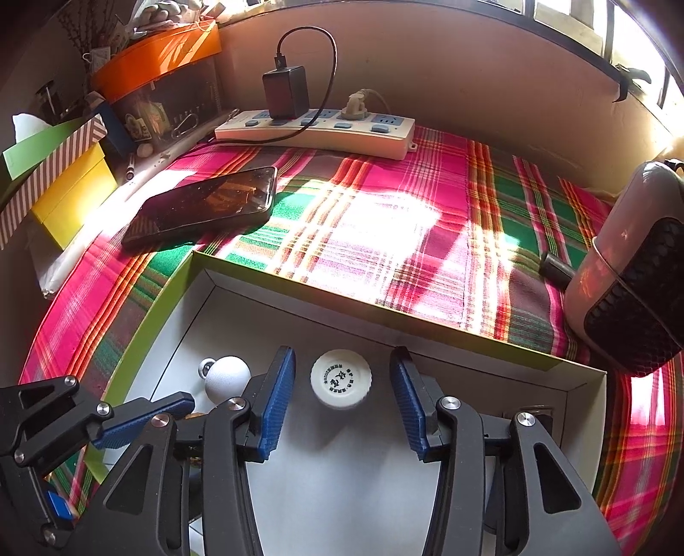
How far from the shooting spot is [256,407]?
0.08 metres

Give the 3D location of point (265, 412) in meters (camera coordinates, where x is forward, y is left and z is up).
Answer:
(0.076, 0.024, -0.041)

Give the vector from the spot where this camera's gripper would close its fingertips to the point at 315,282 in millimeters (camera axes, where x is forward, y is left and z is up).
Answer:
(30, 16, 39)

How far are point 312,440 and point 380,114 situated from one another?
1.065ft

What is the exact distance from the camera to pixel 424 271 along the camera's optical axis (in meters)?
0.16

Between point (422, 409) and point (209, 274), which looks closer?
point (422, 409)

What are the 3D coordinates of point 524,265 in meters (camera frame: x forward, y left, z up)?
(0.162, -0.139, 0.016)

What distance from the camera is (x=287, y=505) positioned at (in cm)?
9.1

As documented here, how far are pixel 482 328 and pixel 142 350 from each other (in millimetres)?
192

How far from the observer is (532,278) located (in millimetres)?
155

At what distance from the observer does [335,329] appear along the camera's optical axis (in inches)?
5.47

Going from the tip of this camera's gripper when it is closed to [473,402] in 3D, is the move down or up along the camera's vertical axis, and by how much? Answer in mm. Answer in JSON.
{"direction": "down", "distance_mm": 22}

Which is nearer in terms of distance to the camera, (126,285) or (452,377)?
(452,377)

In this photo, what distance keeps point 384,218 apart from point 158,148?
0.42 meters

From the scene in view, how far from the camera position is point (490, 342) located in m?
0.10

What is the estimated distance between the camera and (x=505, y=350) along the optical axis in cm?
9.8

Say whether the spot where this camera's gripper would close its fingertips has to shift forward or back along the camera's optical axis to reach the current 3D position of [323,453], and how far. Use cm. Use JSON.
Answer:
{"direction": "back", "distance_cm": 2.4}

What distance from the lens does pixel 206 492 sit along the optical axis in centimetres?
4.1

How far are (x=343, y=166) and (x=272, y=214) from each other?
0.09 metres

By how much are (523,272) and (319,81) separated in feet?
1.32

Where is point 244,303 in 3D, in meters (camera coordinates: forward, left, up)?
(0.152, 0.058, -0.010)

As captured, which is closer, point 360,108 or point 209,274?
point 209,274

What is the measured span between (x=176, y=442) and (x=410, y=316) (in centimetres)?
9.9

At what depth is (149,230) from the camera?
0.626 feet

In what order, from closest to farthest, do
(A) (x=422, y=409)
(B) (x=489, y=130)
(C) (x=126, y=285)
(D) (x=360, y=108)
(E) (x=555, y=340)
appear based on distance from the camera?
(A) (x=422, y=409) < (E) (x=555, y=340) < (C) (x=126, y=285) < (D) (x=360, y=108) < (B) (x=489, y=130)

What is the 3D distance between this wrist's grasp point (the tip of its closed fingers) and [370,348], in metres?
0.02

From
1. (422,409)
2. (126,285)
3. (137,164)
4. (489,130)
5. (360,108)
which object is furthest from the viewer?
(137,164)
